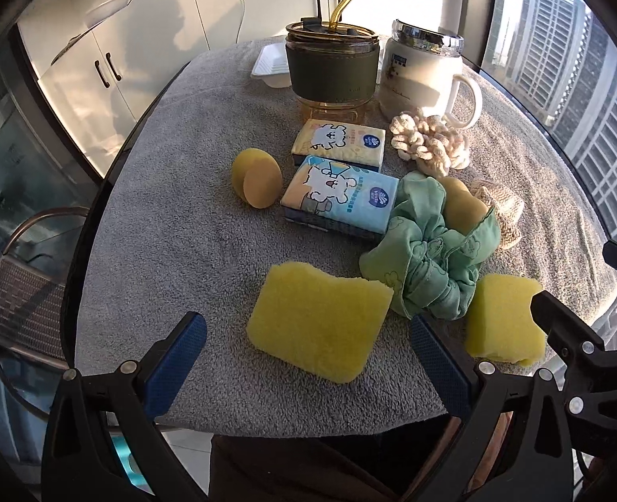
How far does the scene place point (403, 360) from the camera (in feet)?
0.445

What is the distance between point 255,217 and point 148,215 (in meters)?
0.118

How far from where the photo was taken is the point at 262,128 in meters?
0.251

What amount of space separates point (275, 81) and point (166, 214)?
9.00 inches

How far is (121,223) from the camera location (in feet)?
0.667

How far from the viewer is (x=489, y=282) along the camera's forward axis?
0.412 ft

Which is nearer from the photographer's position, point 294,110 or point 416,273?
point 416,273

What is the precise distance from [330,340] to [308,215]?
8.6cm

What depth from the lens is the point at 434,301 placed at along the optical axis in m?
0.117

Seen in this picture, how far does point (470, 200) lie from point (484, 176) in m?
0.098

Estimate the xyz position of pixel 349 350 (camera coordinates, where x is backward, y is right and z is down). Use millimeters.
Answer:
(-110, 20, 47)

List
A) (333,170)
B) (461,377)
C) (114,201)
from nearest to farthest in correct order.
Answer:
(461,377), (333,170), (114,201)

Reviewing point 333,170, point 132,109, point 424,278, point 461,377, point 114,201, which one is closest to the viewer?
point 461,377

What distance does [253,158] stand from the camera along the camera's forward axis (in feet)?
0.569

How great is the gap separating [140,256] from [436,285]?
0.751 ft

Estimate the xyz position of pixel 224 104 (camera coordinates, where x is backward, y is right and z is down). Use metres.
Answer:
(-0.290, -0.119, -0.206)

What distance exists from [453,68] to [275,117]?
0.200 m

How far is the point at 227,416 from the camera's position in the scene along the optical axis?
4.91 inches

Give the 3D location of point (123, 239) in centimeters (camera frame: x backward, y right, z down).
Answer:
(-19.6, -18.4, -1.1)

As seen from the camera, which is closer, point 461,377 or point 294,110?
point 461,377

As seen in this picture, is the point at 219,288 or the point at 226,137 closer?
the point at 219,288

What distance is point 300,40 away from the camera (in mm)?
149

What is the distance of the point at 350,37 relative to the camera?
0.451 ft
